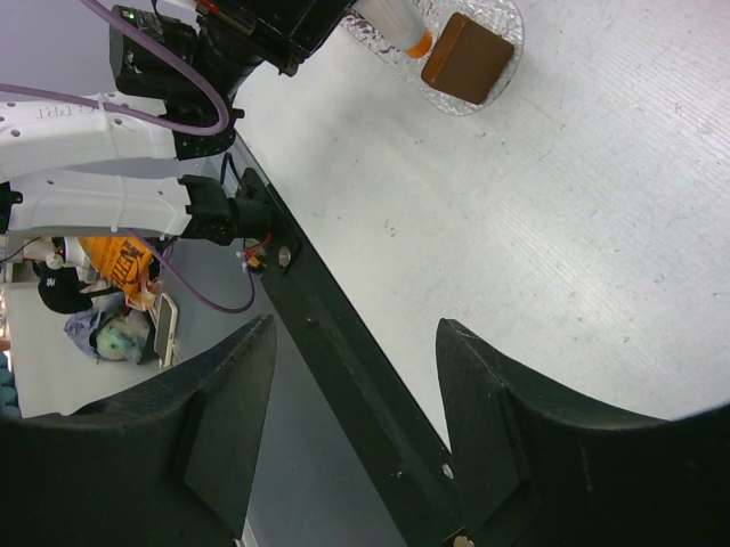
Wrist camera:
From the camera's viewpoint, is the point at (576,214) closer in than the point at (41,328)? yes
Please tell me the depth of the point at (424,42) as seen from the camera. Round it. 39 centimeters
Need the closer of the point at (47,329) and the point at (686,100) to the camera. the point at (686,100)
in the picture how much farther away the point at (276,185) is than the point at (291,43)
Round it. 34 centimeters
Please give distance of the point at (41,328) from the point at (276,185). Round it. 238 centimeters
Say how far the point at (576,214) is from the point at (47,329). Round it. 282 centimeters
